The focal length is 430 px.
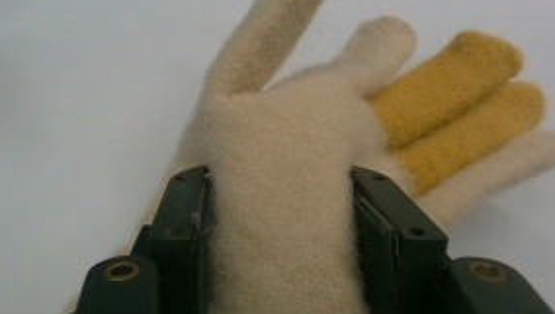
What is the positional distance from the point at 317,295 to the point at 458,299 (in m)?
0.02

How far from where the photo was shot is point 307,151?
0.10 metres

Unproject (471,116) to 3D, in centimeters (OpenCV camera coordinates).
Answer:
(5.9, -1.2, 13.6)

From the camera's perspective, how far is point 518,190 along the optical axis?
17.1 centimetres

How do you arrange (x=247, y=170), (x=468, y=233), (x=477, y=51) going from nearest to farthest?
(x=247, y=170), (x=477, y=51), (x=468, y=233)

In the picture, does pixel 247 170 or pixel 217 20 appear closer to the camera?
pixel 247 170

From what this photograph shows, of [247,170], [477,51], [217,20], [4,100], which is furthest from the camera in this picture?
[217,20]

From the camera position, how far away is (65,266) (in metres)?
0.14

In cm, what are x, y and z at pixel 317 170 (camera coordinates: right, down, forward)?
(0.9, 0.3, 9.5)

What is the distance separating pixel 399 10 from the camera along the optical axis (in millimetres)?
226

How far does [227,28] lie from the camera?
215 mm

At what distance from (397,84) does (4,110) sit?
0.17 meters

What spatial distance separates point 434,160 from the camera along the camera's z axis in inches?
5.06

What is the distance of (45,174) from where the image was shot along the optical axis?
0.17 meters

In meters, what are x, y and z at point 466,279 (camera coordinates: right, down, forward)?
(0.030, 0.020, 0.069)

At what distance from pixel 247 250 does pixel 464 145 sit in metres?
0.08

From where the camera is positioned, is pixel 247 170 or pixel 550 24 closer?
pixel 247 170

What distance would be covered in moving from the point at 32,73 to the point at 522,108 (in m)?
0.20

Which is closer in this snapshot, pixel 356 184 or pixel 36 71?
pixel 356 184

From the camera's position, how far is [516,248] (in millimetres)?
158

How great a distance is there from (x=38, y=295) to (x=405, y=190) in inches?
4.98

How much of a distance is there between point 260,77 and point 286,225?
1.92 inches

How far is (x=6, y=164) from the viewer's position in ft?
0.55
